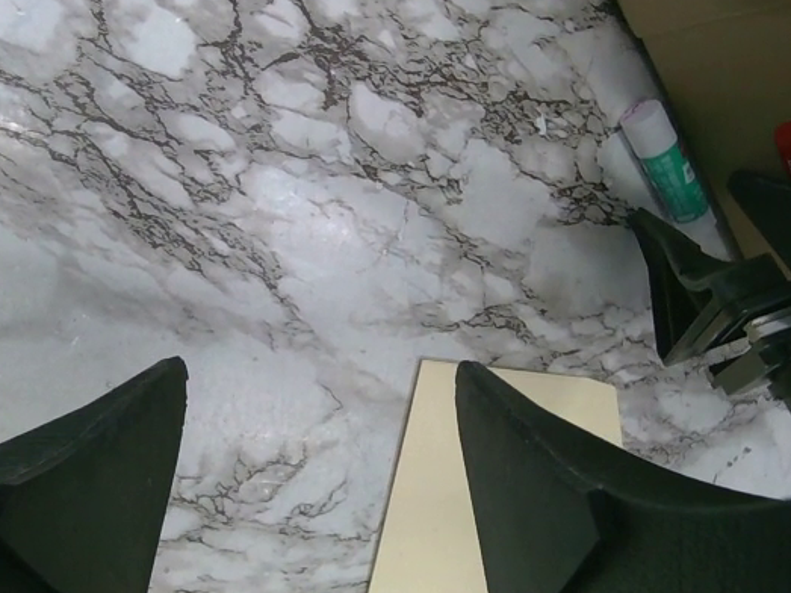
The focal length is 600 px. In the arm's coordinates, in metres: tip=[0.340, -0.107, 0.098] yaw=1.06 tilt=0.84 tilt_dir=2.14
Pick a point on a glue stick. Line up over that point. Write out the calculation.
Glue stick: at (660, 162)
Going straight down, the gripper lands at: (224, 318)
Error right in the picture ≈ 0.220 m
Error up in the picture ≈ 0.064 m
Picture right, in the arm's axes = (cos(yaw), sin(yaw)) = (cos(1.06), sin(1.06)) = (0.489, 0.872)
Picture up, in the arm's axes = (-sin(yaw), cos(yaw)) = (-0.872, 0.489)
Move = error right * picture right + error up * picture up = 0.220 * (0.489, 0.872) + 0.064 * (-0.872, 0.489) = (0.052, 0.223) m
Target = tip + move = (0.340, -0.107) + (0.052, 0.223) = (0.392, 0.116) m
Length of the move = sqrt(0.052^2 + 0.223^2) = 0.229 m
Lined up before the move (within 0.02 m)? 0.229 >= 0.02, so no
